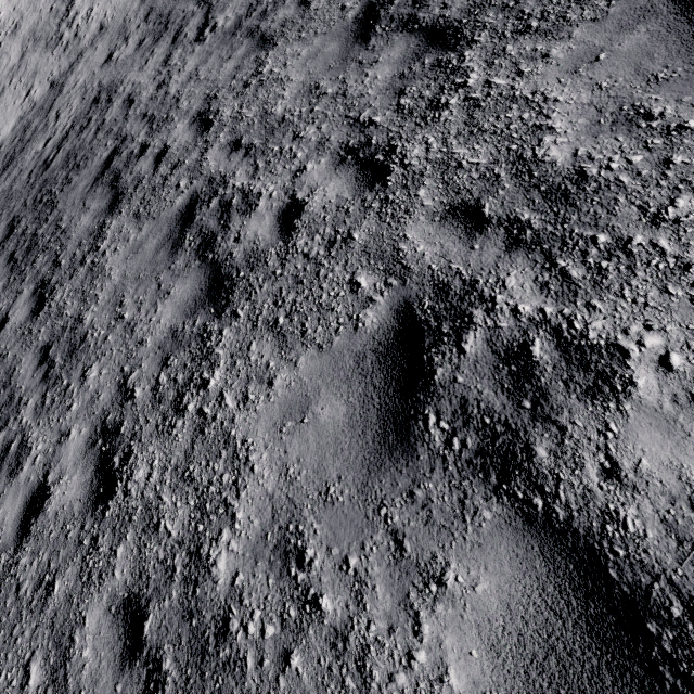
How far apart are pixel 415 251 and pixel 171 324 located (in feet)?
9.38

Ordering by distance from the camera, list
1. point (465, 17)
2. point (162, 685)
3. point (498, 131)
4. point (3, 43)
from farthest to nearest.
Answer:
point (3, 43), point (465, 17), point (498, 131), point (162, 685)

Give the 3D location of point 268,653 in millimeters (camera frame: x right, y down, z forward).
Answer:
(-482, 1878, 2127)

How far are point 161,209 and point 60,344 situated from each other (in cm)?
243

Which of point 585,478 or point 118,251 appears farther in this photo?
point 118,251

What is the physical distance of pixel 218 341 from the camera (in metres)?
3.55

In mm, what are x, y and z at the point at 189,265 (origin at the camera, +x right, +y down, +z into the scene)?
(-2002, -1039, 4402)

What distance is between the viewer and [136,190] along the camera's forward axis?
6105 millimetres

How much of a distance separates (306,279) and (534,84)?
285 cm

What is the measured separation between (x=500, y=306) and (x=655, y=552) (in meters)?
1.56

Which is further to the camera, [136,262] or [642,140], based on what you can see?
[136,262]

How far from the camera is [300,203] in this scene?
399cm

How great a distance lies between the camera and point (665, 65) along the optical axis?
2.80 m

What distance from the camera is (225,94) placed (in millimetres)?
6281

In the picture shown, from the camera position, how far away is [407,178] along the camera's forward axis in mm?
3441

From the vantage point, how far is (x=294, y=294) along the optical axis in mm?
3389

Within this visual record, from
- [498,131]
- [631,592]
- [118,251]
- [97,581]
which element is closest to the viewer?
[631,592]

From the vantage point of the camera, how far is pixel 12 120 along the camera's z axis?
41.0 ft

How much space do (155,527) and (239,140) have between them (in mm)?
5250

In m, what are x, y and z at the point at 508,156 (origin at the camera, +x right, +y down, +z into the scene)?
(1.41, -1.67, 3.04)

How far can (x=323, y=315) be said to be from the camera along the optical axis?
3.12 metres

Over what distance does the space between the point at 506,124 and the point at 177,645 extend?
496cm

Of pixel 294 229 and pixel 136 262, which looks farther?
pixel 136 262
